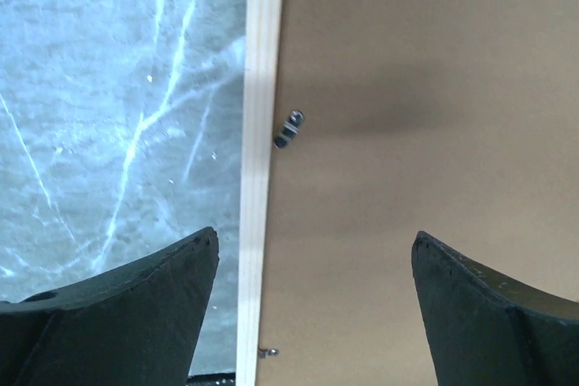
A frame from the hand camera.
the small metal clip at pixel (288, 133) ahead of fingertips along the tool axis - 72 mm.
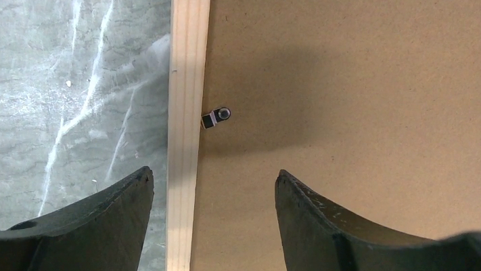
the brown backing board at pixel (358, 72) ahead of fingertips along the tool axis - 51 mm.
